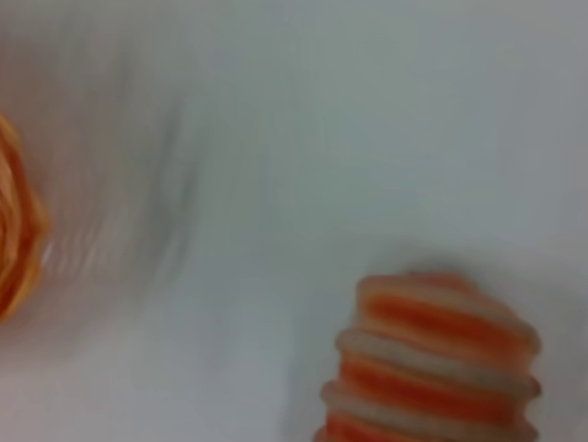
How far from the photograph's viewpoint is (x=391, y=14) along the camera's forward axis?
26.2 cm

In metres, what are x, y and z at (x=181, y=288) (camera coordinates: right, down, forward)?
(-0.040, 0.024, 0.264)

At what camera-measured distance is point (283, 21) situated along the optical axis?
0.883 ft

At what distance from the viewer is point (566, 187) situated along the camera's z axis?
24.4 cm

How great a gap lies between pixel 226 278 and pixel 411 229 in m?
0.066

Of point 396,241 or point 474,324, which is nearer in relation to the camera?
point 474,324

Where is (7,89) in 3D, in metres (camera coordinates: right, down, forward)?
(-0.111, -0.051, 0.287)

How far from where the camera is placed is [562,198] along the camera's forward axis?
0.799 feet

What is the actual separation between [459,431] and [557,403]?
0.048 m

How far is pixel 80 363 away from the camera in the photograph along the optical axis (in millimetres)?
268

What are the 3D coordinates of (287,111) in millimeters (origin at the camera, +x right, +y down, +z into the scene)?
(-2, -39, 265)

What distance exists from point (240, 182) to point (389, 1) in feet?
0.270

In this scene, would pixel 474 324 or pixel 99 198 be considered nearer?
pixel 474 324

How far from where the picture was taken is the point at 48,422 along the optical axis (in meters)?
0.268

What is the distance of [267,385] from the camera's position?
10.01 inches

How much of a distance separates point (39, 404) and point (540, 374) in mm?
173

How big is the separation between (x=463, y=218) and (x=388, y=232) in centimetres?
2.5

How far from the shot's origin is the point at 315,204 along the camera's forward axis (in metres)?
0.259

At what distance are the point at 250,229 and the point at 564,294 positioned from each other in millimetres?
105

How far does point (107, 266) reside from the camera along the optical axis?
27.1cm

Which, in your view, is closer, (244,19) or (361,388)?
(361,388)
